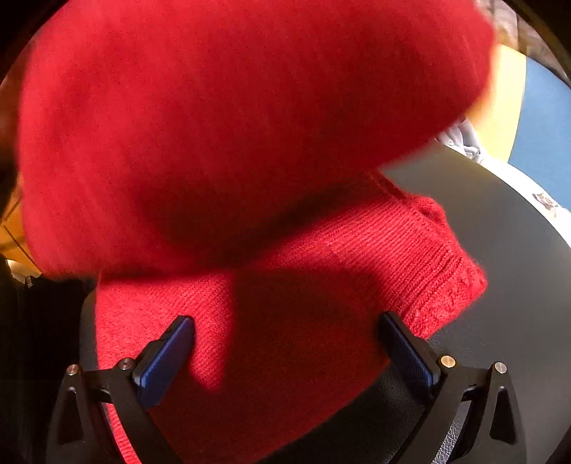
Depth estimate for the spot at 461,181, please. A rough figure will do.
Answer: 8 in.
Give me the depth of the spot at 430,384. A rough figure will do.
Answer: 2 in or so.
Straight-line distance, the spot at 462,242 to the spot at 358,425? A rough figure will do.
Answer: It comes to 6 in.
Estimate depth: the spot at 181,424. A rough figure will do.
Answer: The spot at 181,424 sits about 3 in away.
Distance, the spot at 181,424 to the spot at 461,181? A rough figure will do.
Answer: Roughly 14 in in a straight line.
What's the z-distance of the spot at 462,242 from the camera? A rough figure will do.
Answer: The spot at 462,242 sits about 5 in away.
What is the direct line distance between the spot at 453,194 and the spot at 439,375? A rough figure will do.
Answer: roughly 8 in
